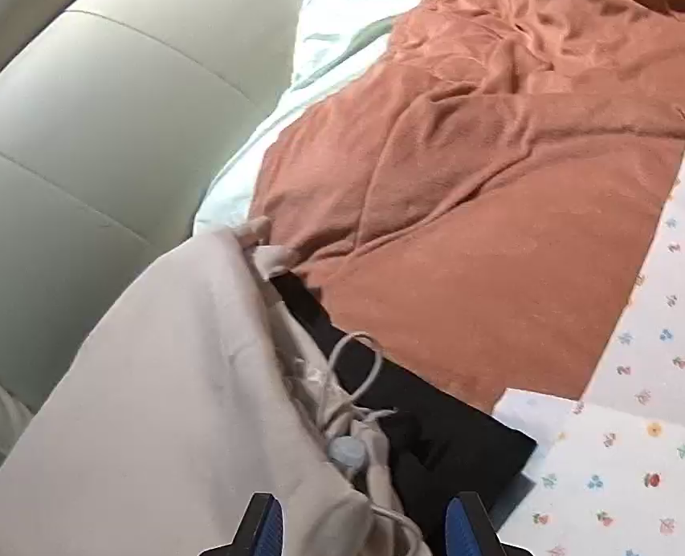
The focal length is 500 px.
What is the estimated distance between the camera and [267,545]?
90mm

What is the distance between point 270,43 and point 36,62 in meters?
0.315

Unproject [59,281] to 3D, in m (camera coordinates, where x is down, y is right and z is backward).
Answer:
(-0.011, -0.337, -0.528)

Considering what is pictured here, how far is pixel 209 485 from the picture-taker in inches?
7.62

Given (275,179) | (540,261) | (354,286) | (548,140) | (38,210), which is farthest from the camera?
(38,210)

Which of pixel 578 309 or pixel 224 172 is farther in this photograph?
pixel 224 172

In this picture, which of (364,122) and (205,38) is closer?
(364,122)

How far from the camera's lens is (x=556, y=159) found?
309 mm

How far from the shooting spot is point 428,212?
0.382 metres

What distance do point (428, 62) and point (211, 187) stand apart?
28.1cm

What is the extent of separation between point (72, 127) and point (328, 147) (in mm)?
345

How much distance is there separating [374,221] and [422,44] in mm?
222

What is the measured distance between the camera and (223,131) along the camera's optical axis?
619 mm

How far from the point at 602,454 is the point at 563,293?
95mm

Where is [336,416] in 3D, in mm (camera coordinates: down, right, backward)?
(57, -3, -200)

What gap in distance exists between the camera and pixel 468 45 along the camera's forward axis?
1.493ft

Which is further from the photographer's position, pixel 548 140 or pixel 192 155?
pixel 192 155

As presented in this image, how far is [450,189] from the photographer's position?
375mm

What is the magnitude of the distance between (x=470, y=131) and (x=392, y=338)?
0.183 m

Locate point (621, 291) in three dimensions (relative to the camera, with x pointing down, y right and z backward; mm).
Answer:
(1, 135, -216)

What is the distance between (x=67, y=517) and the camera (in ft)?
0.735

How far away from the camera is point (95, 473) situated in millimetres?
236

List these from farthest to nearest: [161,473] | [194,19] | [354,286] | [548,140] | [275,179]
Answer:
[194,19], [275,179], [354,286], [548,140], [161,473]
